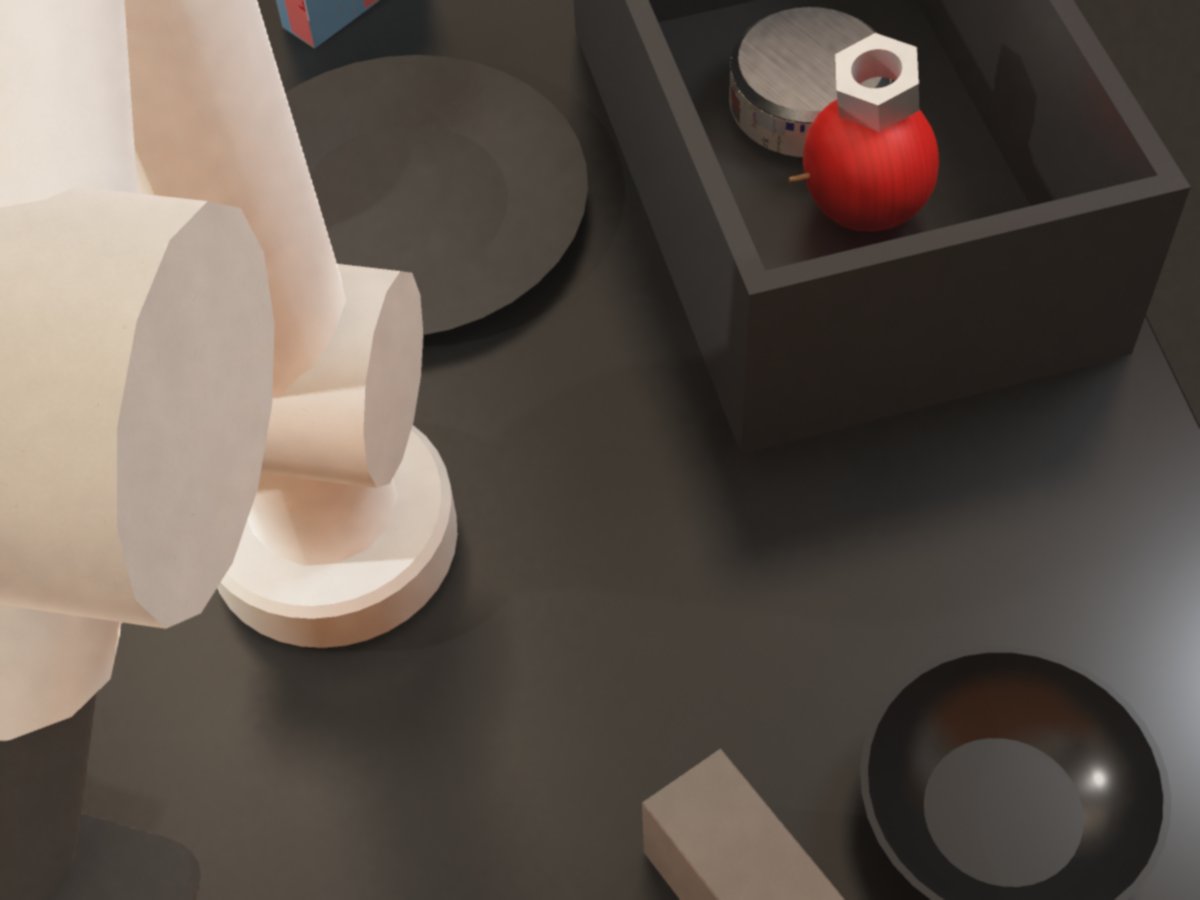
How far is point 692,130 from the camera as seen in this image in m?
0.800

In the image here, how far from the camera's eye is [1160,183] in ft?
2.534

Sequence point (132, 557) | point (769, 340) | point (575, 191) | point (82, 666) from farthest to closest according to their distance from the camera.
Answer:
point (575, 191)
point (769, 340)
point (82, 666)
point (132, 557)

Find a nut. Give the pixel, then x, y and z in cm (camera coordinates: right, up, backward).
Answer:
[872,64], at (13.2, 18.7, -86.7)

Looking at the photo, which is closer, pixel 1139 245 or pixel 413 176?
pixel 1139 245

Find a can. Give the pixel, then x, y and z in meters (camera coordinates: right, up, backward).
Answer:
(790, 74), at (0.099, 0.196, -0.931)

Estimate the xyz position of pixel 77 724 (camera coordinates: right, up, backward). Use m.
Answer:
(-0.120, -0.063, -0.410)

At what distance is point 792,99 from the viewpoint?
0.921 m

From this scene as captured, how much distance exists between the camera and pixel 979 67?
0.942 meters

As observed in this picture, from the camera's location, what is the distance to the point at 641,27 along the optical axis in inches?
32.98

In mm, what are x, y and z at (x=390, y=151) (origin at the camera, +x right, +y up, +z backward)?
(-112, 160, -957)

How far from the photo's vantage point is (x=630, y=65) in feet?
2.873

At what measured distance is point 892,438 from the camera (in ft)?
2.782

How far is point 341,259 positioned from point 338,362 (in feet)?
0.855

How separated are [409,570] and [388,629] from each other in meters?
0.034

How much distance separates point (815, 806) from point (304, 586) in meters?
0.238

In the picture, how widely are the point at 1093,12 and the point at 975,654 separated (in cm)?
137.9

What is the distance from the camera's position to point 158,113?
531 mm

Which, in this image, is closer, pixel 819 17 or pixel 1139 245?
pixel 1139 245
